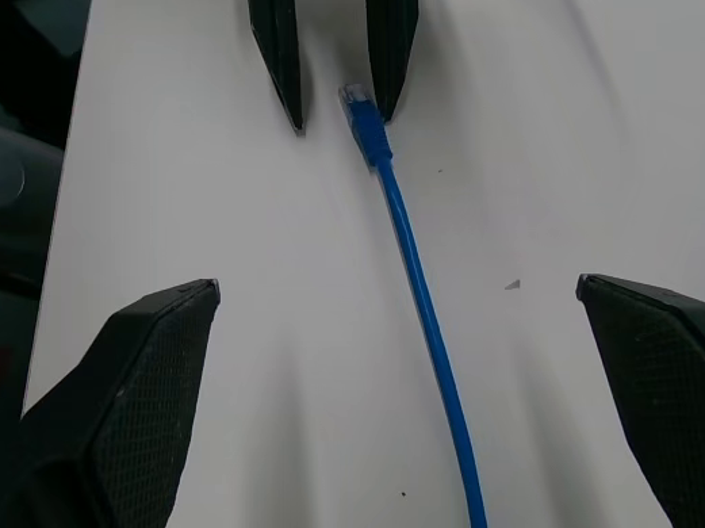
(1) Roughly how far is pixel (x=416, y=359) from pixel (x=251, y=217) in the actual scene (cm)?
Solution: 7.9 cm
(2) Which has more distance from the camera: pixel (x=234, y=155) or pixel (x=107, y=391)?
Solution: pixel (x=234, y=155)
(3) How far do you reckon pixel (x=282, y=244) is from pixel (x=325, y=317) (cm)?
Solution: 3.2 cm
(4) Less than 30 cm from the camera: is that where pixel (x=251, y=217) is? Answer yes or no.
Solution: yes
(5) does pixel (x=325, y=317) exceed 10 cm in distance from the camera
Answer yes or no.
Solution: yes
